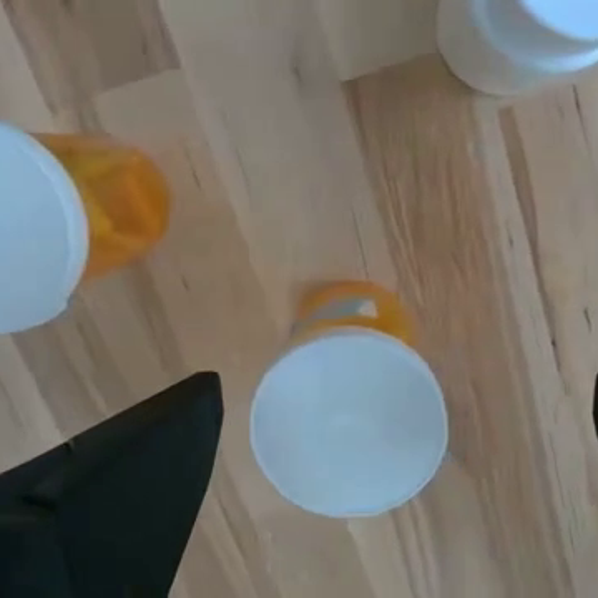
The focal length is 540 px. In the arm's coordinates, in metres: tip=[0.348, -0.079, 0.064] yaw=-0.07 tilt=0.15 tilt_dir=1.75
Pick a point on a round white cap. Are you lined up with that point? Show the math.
Round white cap: pixel (597, 27)
Going straight down, the gripper lands at: (412, 380)
Offset right in the image ≈ 0.030 m
Offset up in the image ≈ 0.067 m
Image right, in the arm's axes = (cos(yaw), sin(yaw)) = (cos(-0.07), sin(-0.07)) = (0.998, -0.070)
Image up, in the arm's axes = (-sin(yaw), cos(yaw)) = (0.070, 0.998)
Move = offset right × image right + offset up × image up = 0.030 × (0.998, -0.070) + 0.067 × (0.070, 0.998) = (0.035, 0.065) m
New position = tip + move = (0.348, -0.079) + (0.035, 0.065) = (0.383, -0.014) m
Length of the move = √(0.035² + 0.065²) = 0.074 m
Lined up (within 0.02 m)? 0.074 ≥ 0.02, so no
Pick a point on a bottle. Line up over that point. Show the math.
Bottle: pixel (515, 42)
Going straight down, the gripper lands at: (412, 380)
Offset right in the image ≈ 0.019 m
Offset up in the image ≈ 0.069 m
Image right, in the arm's axes = (cos(yaw), sin(yaw)) = (cos(-0.07), sin(-0.07)) = (0.998, -0.070)
Image up, in the arm's axes = (-sin(yaw), cos(yaw)) = (0.070, 0.998)
Move = offset right × image right + offset up × image up = 0.019 × (0.998, -0.070) + 0.069 × (0.070, 0.998) = (0.024, 0.068) m
New position = tip + move = (0.348, -0.079) + (0.024, 0.068) = (0.372, -0.011) m
Length of the move = √(0.024² + 0.068²) = 0.072 m
Lined up to begin with (within 0.02 m)? 0.072 ≥ 0.02, so no
